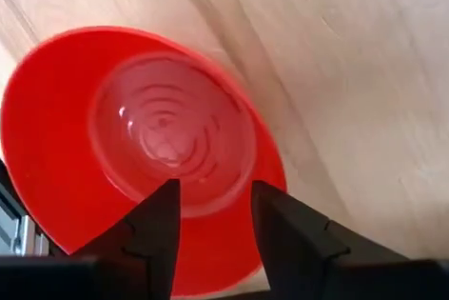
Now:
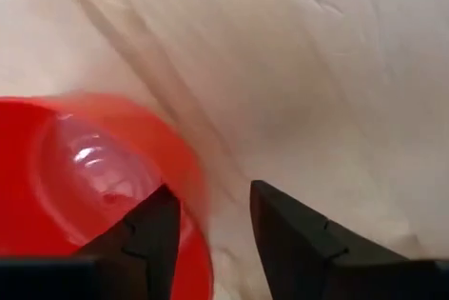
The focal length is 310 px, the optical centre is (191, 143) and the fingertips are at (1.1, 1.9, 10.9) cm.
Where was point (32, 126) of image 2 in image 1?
[99, 71]
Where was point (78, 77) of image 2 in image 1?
[151, 23]
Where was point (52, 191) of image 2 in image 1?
[107, 150]
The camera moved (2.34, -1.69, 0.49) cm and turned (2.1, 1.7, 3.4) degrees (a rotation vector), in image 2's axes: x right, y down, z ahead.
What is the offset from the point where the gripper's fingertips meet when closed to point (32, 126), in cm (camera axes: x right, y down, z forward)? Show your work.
Same point in image 1: (99, 71)
Lens distortion: small
With the camera's turn undone = (99, 71) rotated by (-2.1, -1.7, -3.4) degrees = (86, 88)
Disparity in x = 86 - 32 = 54 px
Pixels from centre = 86 - 191 = -105 px
Depth = (focal length * move right - pixels from centre * move ahead) / disparity = (310 * 2.34 - (-105) * 0.49) / 54 = (725.4 - (-51.45)) / 54 = 776.85 / 54 = 14.4 cm
Right of the camera = (x - centre x) * depth / focal length = (32 - 191) * 14.4 / 310 = -7.4 cm
Down from the camera = (y - centre y) * depth / focal length = (126 - 143) * 14.4 / 310 = -0.8 cm
Offset = (right, down, depth) - fingertips = (-7.4, -0.8, 14.4) - (1.1, 1.9, 10.9) = (-8.5, -2.7, 3.5) cm
Between the fingers? no
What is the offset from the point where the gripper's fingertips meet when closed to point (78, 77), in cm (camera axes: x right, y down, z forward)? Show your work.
Same point in image 1: (151, 23)
Lens distortion: small
With the camera's turn undone = (151, 23) rotated by (-2.1, -1.7, -3.4) degrees = (136, 38)
Disparity in x = 136 - 78 = 58 px
Pixels from centre = 136 - 191 = -55 px
Depth = (focal length * move right - pixels from centre * move ahead) / disparity = (310 * 2.34 - (-55) * 0.49) / 58 = (725.4 - (-26.95)) / 58 = 752.35 / 58 = 13.0 cm
Right of the camera = (x - centre x) * depth / focal length = (78 - 191) * 13.0 / 310 = -4.7 cm
Down from the camera = (y - centre y) * depth / focal length = (77 - 143) * 13.0 / 310 = -2.8 cm
Offset = (right, down, depth) - fingertips = (-4.7, -2.8, 13.0) - (1.1, 1.9, 10.9) = (-5.8, -4.7, 2.1) cm
Between the fingers? no
